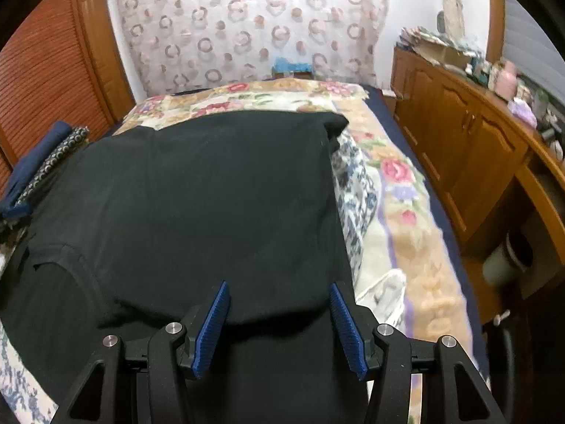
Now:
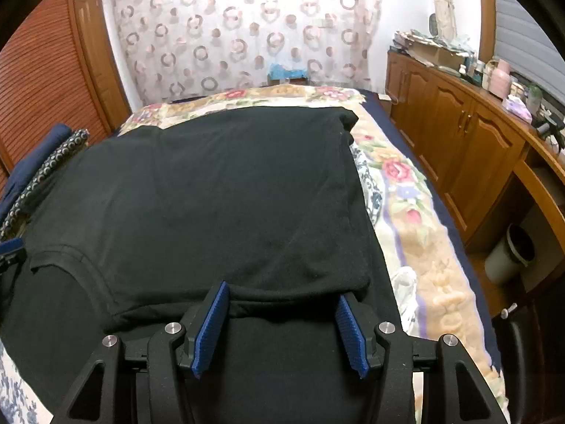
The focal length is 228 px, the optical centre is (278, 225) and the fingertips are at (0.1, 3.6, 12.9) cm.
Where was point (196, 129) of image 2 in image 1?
[188, 132]
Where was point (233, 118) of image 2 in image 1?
[223, 122]
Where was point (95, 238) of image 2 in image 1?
[91, 238]
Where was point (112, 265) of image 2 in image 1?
[106, 265]
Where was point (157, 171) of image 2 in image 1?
[149, 174]
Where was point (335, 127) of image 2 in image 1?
[318, 136]
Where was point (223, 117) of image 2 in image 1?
[213, 121]
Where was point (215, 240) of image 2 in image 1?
[194, 248]
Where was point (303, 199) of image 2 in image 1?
[276, 213]
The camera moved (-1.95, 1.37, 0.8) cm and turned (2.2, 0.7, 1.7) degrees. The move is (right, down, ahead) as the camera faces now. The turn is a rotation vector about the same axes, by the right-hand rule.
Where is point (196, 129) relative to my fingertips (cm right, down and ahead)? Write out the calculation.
Match in image 1: (188, 132)
Lens distortion: significant, but it mostly cancels in the depth
Without the rotation = (188, 132) rotated by (-2.2, -0.7, -1.7) degrees = (184, 144)
Disparity in y = 144 - 129 = 15 px
Pixels from centre = 144 - 225 = -81 px
Depth = (focal length * move down - pixels from centre * move ahead) / disparity = (228 * 1.37 - (-81) * 0.8) / 15 = (312.36 - (-64.8)) / 15 = 377.16 / 15 = 25.1 cm
Right of the camera ~ -10.1 cm
Down from the camera ~ -12.0 cm
From the fingertips = (right, down, depth) - fingertips = (-10.1, -12.0, 25.1) - (0.1, 3.6, 12.9) = (-10.2, -15.6, 12.2) cm
Between the fingers? no
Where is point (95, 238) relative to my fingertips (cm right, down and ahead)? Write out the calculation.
Match in image 1: (91, 238)
Lens distortion: too large to triangulate
Depth by eye ~ 16.6 cm
Right of the camera ~ -17.7 cm
Down from the camera ~ 1.2 cm
From the fingertips = (right, down, depth) - fingertips = (-17.7, 1.2, 16.6) - (0.1, 3.6, 12.9) = (-17.8, -2.4, 3.7) cm
Between the fingers? no
